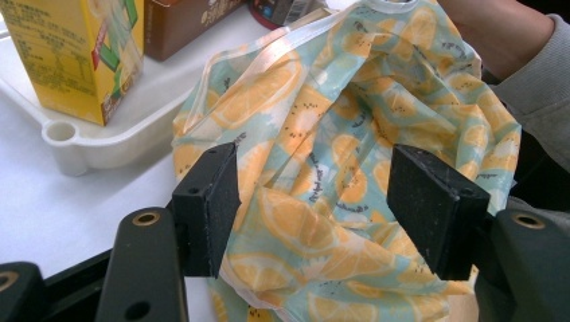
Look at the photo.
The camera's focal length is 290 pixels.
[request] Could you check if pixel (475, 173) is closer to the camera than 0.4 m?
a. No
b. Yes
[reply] b
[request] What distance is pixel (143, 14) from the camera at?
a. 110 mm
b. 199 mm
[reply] b
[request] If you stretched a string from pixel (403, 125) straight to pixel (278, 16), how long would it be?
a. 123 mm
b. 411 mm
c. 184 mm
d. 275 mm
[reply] c
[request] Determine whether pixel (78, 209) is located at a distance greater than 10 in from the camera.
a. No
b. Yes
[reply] a
